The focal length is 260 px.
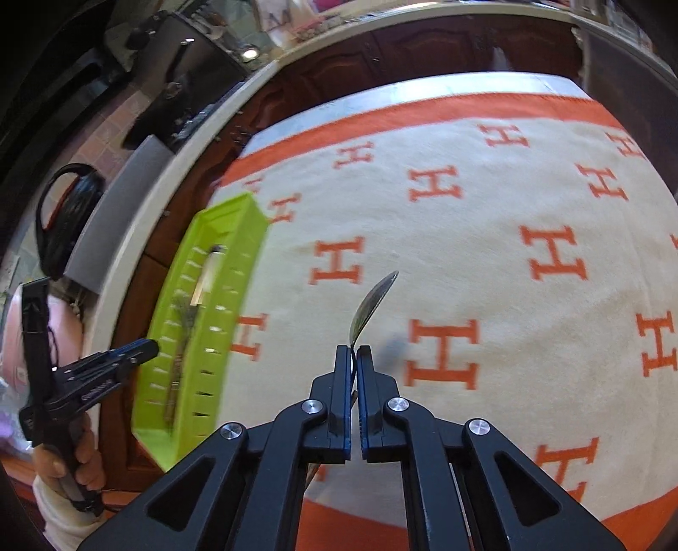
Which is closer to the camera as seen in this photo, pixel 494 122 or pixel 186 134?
pixel 494 122

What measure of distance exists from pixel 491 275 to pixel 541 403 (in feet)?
0.300

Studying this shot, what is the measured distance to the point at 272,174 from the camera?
341mm

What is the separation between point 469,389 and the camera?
0.447ft

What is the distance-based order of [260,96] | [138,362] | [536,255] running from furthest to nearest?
[260,96]
[138,362]
[536,255]

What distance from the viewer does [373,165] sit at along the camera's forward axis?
25.5cm

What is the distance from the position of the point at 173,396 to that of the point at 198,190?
445 mm

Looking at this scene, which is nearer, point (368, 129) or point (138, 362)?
point (138, 362)

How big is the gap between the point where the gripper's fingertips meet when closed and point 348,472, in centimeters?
8.3

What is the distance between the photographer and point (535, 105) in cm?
20.1

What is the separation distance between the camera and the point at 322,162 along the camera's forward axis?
0.299 meters

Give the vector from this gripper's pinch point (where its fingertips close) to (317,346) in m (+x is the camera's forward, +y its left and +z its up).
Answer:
(0.063, 0.026, -0.005)

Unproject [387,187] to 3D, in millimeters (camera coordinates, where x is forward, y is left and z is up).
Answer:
(232, -35, 99)

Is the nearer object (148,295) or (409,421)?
(409,421)

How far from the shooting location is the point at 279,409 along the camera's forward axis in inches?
7.18

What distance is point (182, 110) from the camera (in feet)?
1.760

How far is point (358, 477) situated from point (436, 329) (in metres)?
0.111

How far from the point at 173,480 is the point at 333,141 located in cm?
37.2

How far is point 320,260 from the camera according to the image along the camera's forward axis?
227mm

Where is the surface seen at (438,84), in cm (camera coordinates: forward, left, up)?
(30.0, -13.9, 32.9)

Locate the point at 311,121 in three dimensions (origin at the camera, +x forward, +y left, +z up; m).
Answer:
(0.389, 0.071, 0.303)

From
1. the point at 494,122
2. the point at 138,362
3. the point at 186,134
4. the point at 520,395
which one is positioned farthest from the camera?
the point at 186,134

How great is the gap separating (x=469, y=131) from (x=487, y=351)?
22.9cm

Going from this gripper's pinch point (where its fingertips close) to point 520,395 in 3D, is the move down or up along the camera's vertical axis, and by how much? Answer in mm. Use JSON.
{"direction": "down", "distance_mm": 25}

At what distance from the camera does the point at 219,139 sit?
0.504 metres

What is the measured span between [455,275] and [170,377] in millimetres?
324

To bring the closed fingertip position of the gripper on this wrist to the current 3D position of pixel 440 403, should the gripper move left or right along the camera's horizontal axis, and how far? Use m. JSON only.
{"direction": "right", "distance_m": 0.052}
